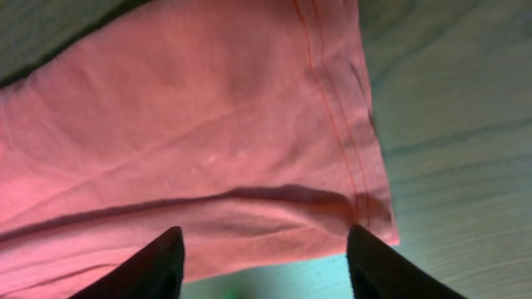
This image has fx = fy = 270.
Operator: How much does the wrist need to advance for the fingertips to be even with the red cloth at (189, 124)?
Robot: Estimated 7.0 centimeters.
Operator: Should the TCP slide left or right to align with the red cloth at (189, 124)?
Robot: From what I can see, left.
Operator: What's the vertical misalignment between the gripper heading and the red cloth at (189, 124), seen in the wrist cam?
Robot: Jog 2.1 centimeters up.
